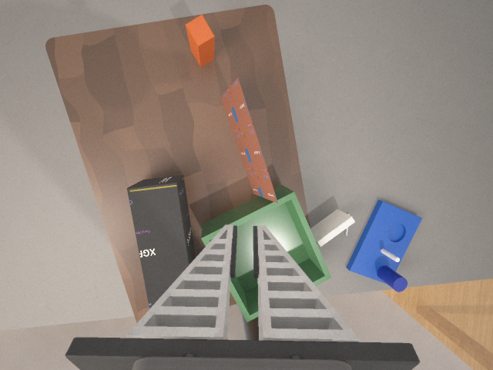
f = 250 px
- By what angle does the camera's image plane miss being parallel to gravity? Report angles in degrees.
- 78 deg.
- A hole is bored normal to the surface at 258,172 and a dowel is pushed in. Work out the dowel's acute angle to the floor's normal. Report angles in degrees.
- 80 deg.
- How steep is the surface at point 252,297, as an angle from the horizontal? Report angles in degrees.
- 90 deg.
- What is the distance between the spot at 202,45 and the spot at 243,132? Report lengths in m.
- 0.101 m.
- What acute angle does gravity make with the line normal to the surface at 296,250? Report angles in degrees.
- 0 deg.
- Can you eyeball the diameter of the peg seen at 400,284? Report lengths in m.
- 0.023 m.
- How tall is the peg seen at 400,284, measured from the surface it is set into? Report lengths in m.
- 0.037 m.
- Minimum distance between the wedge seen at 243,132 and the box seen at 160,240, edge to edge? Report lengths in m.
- 0.084 m.
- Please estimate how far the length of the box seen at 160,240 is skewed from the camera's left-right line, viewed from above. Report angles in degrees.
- 84 deg.
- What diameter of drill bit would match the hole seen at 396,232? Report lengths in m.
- 0.032 m.
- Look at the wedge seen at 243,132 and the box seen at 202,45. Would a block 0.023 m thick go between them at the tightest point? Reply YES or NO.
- YES.
